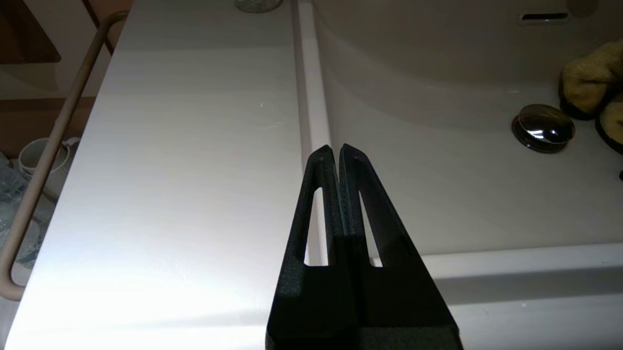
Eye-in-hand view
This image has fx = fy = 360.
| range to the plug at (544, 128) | 47 centimeters. |
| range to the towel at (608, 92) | 48 centimeters. |
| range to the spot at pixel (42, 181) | 43 centimeters. |
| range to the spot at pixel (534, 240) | 38 centimeters. |
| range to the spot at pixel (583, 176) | 43 centimeters. |
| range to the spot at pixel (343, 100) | 45 centimeters. |
